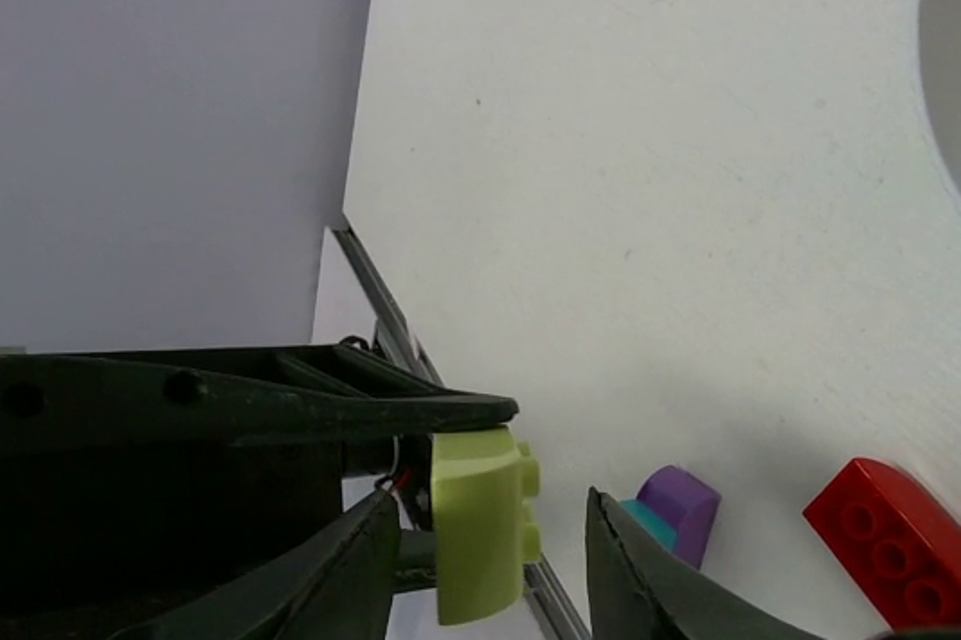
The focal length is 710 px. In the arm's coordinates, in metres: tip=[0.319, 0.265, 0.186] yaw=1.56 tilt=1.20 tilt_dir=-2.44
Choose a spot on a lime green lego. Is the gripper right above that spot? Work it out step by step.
Lime green lego: pixel (483, 479)
Spot straight below the gripper: (936, 450)
Error right in the image ≈ 0.008 m, after correcting for the viewing angle (in raw pixels, the point is left of the landing spot)
Error up in the image ≈ 0.007 m, after correcting for the viewing angle (in raw pixels, the point is below the landing spot)
Image right, in the arm's axes = (cos(yaw), sin(yaw)) = (cos(1.56), sin(1.56)) = (0.011, 1.000)
Image up, in the arm's axes = (-sin(yaw), cos(yaw)) = (-1.000, 0.011)
Move = error right × image right + error up × image up = 0.008 × (0.011, 1.000) + 0.007 × (-1.000, 0.011) = (-0.007, 0.008) m
New position = tip + move = (0.319, 0.265) + (-0.007, 0.008) = (0.312, 0.273) m
Distance to move = √((-0.007)² + 0.008²) = 0.011 m
Lined up (within 0.02 m)? 0.011 < 0.02, so yes
